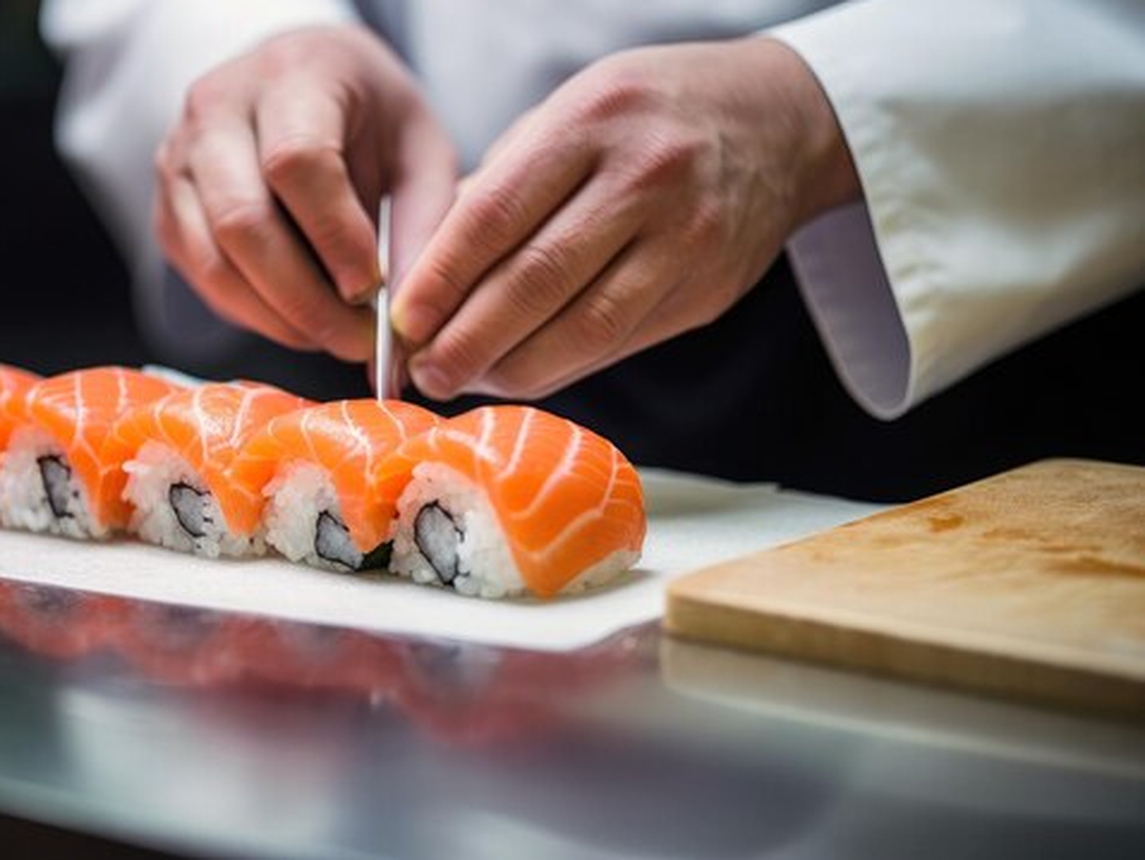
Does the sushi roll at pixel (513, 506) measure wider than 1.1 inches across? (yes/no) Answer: yes
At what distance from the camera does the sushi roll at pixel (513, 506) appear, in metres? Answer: The depth is 0.568 metres.
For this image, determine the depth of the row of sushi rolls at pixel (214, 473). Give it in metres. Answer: About 0.606 metres.
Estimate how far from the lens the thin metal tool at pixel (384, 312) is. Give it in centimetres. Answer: Looks like 65.8 centimetres.
